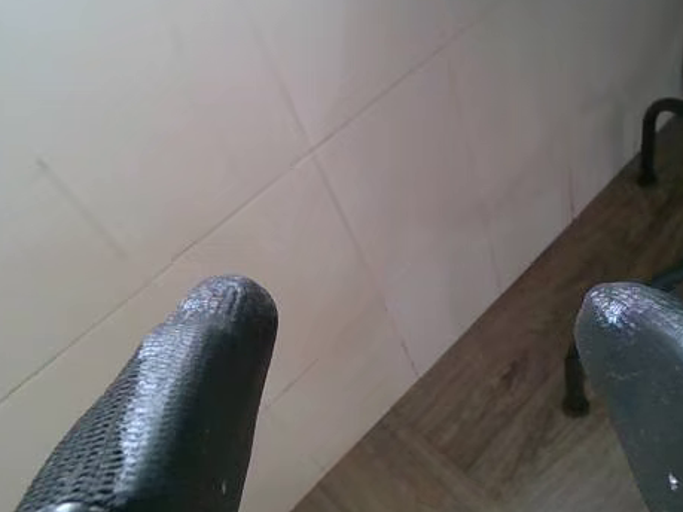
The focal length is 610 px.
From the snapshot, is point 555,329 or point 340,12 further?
point 555,329

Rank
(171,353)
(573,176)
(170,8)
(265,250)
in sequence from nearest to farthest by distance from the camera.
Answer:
(171,353)
(170,8)
(265,250)
(573,176)

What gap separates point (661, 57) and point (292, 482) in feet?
2.795

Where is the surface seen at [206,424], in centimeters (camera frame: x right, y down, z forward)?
(-1.5, 1.9, 7.1)

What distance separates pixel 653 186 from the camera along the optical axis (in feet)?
3.147

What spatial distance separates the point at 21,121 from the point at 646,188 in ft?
2.961

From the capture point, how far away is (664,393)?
7.4 centimetres

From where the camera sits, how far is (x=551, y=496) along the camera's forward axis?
74.2 cm

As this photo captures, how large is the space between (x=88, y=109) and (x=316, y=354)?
0.395 meters

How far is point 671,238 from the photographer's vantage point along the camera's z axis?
889mm

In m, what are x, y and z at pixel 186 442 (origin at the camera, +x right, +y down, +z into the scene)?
(-0.016, 0.020, 0.066)

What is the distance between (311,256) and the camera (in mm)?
644

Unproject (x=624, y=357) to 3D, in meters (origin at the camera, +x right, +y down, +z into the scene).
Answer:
(0.041, 0.015, 0.085)

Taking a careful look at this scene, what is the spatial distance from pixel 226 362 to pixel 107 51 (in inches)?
15.90

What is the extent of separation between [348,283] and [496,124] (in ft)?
0.904

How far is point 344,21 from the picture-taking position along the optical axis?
0.527 meters

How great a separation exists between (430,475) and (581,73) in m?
0.588

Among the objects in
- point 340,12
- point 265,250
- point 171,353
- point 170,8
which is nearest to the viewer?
point 171,353

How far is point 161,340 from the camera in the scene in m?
0.078

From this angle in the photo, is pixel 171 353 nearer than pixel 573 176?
Yes

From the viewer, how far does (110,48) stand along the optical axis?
1.392 ft

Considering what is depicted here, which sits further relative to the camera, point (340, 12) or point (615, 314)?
point (340, 12)

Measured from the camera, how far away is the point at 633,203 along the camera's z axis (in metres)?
0.955
